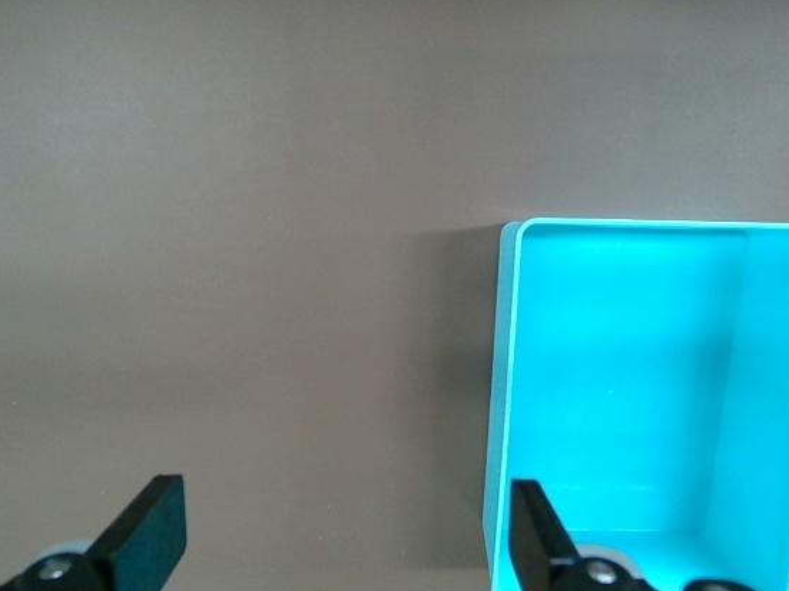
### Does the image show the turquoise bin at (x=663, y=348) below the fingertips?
No

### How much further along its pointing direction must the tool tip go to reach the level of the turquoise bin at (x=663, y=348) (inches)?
13.2 in

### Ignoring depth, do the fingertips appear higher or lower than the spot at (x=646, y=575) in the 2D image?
Higher

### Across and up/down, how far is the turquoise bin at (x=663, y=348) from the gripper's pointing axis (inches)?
Right by 10.5 in; down by 1.3 in

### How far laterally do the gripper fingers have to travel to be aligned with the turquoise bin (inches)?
Right by 10.5 in

